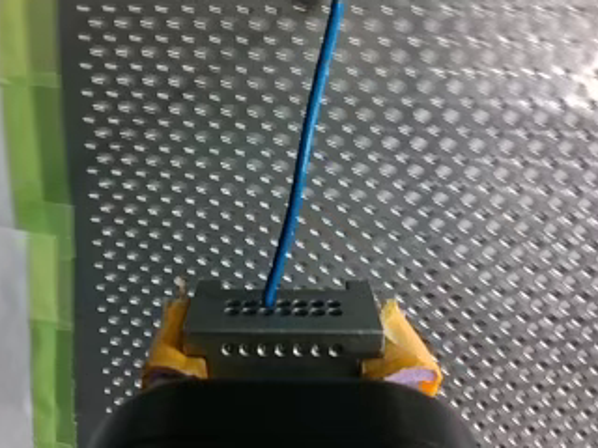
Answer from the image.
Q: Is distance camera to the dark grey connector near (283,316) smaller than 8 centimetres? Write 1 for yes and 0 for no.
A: 0
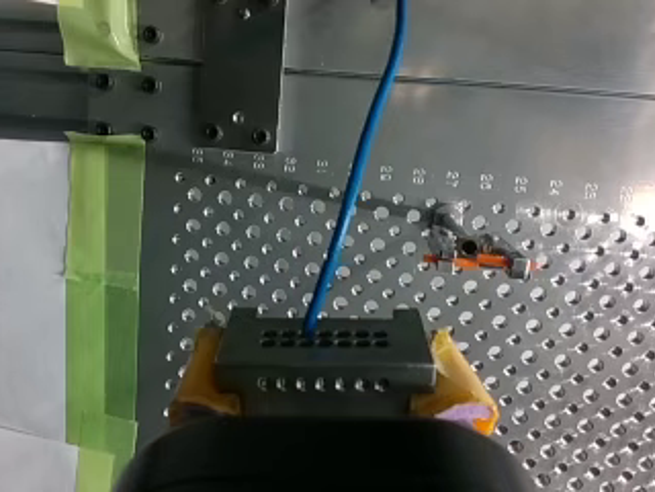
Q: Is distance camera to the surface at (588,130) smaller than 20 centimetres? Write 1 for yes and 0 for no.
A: 0
